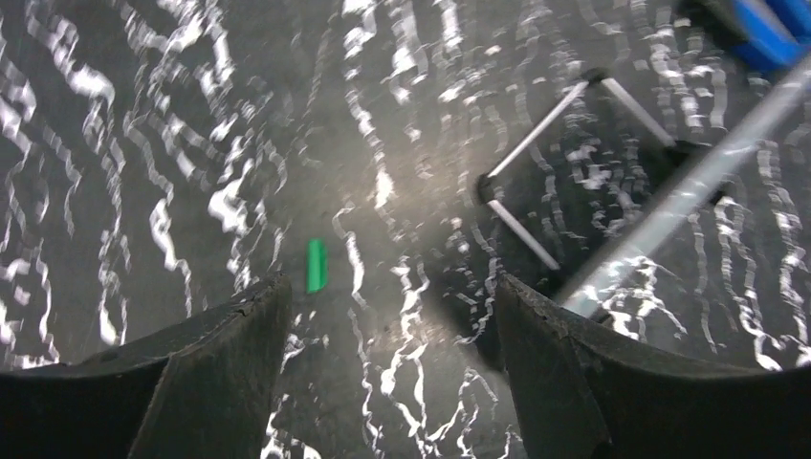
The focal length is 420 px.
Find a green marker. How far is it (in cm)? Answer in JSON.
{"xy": [317, 251], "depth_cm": 33.5}
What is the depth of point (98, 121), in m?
0.313
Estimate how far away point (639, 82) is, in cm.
37.6
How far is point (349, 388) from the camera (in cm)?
34.4
